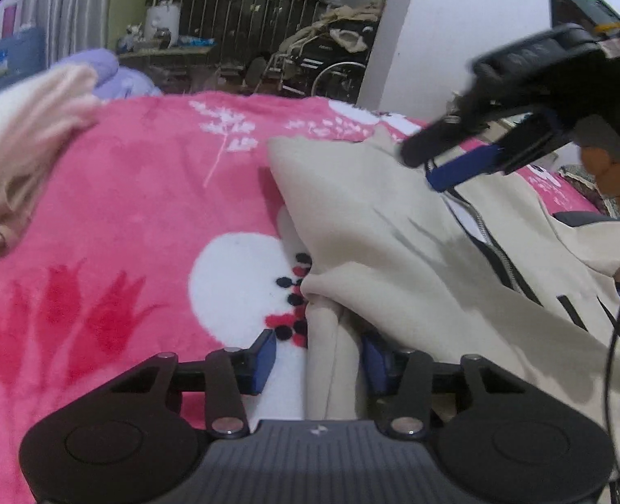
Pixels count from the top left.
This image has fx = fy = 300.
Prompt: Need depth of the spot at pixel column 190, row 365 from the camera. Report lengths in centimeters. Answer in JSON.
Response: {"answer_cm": 8.9}

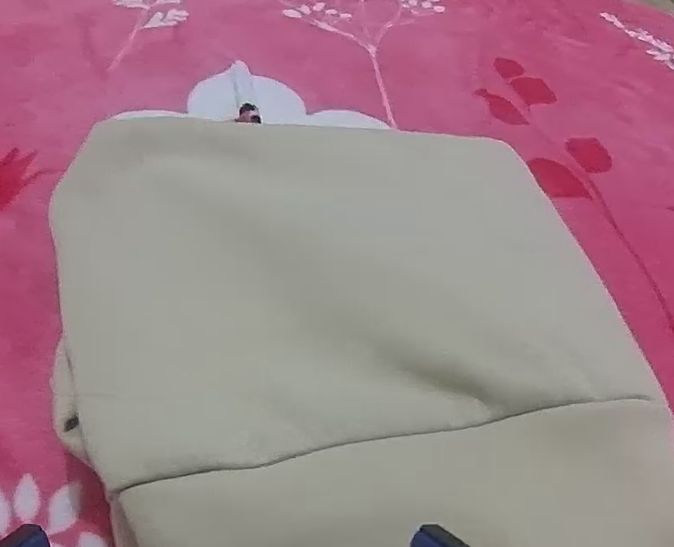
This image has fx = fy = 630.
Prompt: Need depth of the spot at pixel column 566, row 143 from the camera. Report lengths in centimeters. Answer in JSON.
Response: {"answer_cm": 47.6}

